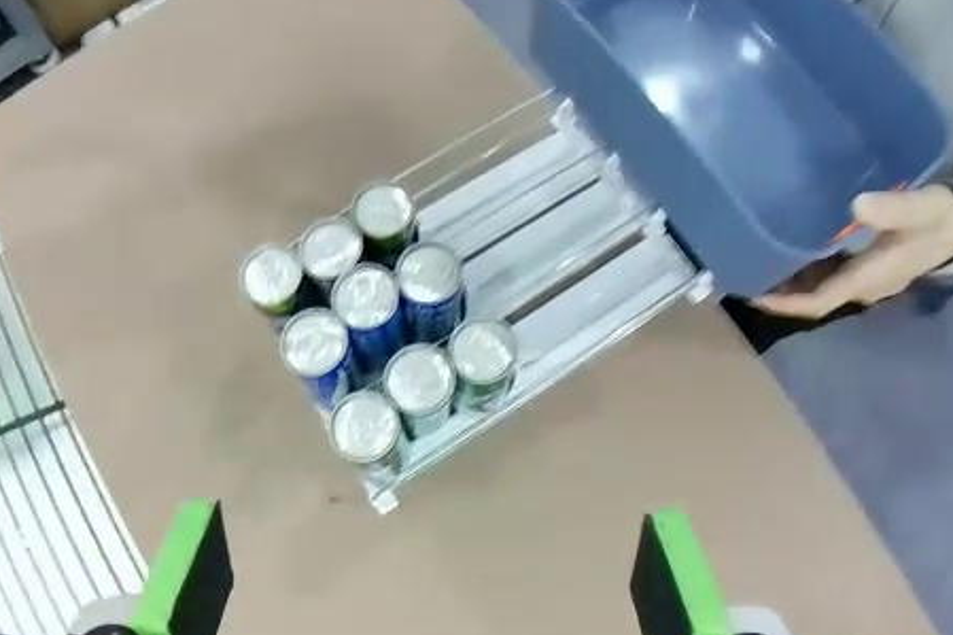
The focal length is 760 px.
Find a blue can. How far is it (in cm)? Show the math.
Location: (431, 287)
Endpoints: (402, 297), (463, 286)
Size in pixels = √((463 - 402)² + (297 - 286)²) = 62 px
Actual size ≈ 4.7 cm
Depth = focal length · actual size / size in pixels = 760 · 4.7 / 62 = 57.6 cm
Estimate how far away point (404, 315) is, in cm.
61.1
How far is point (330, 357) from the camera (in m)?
0.569
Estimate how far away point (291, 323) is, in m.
0.578
